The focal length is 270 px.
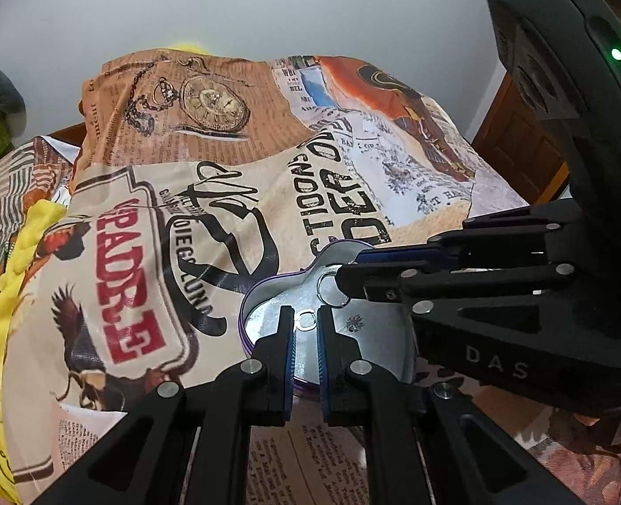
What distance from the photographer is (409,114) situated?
49.6 centimetres

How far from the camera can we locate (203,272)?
0.172 metres

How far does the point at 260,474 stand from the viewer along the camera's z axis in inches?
4.08

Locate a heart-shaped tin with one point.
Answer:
[263,289]

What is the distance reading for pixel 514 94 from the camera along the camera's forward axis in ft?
4.197

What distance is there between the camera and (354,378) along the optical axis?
0.074 m

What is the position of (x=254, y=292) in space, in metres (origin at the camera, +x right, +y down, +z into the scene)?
(-0.031, 0.022, 0.146)

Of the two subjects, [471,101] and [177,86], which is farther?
[471,101]

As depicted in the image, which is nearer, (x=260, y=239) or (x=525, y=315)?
(x=525, y=315)

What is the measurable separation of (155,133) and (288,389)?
0.375 meters

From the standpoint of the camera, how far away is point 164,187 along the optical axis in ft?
0.998

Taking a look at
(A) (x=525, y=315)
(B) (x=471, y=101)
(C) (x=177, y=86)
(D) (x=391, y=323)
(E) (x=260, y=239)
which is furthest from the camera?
(B) (x=471, y=101)

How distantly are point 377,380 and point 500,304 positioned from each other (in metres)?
0.043

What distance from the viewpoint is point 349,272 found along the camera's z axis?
13.7cm

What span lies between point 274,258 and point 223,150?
24.7 cm

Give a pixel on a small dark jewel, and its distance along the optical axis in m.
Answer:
(355, 323), 0.151 m

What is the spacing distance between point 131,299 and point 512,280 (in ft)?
0.636

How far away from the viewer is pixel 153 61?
309mm

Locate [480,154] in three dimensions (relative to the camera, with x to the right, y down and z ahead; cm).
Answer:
(136.8, -77.9, 175.3)

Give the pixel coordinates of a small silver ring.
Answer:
(305,319)
